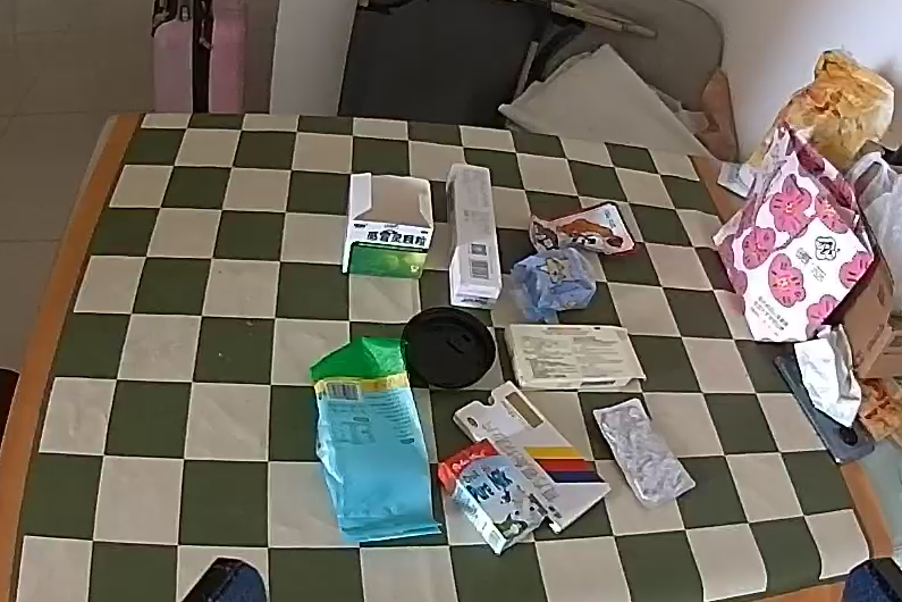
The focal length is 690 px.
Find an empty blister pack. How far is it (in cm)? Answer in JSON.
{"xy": [642, 453], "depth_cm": 67.6}
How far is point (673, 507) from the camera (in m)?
0.653
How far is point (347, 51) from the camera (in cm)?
145.8
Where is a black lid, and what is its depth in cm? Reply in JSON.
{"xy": [448, 347], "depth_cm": 68.1}
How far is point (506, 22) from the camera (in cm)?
138.4
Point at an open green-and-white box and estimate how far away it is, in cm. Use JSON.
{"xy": [387, 230], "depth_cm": 67.4}
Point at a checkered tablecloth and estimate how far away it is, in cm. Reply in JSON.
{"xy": [183, 292], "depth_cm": 62.7}
